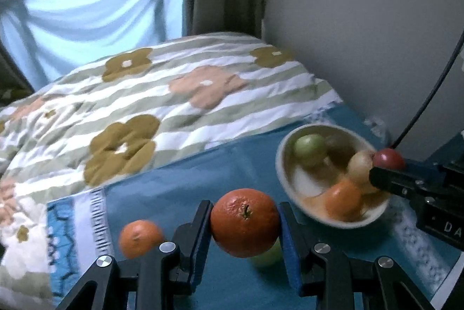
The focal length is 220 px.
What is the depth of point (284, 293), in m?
0.223
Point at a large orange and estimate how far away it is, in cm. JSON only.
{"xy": [243, 219], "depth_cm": 9.5}
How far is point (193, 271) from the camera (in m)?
0.067
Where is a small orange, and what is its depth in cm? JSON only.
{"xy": [138, 237], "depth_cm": 21.1}
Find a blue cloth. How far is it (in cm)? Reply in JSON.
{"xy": [85, 8], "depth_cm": 82.2}
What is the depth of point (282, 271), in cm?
24.3
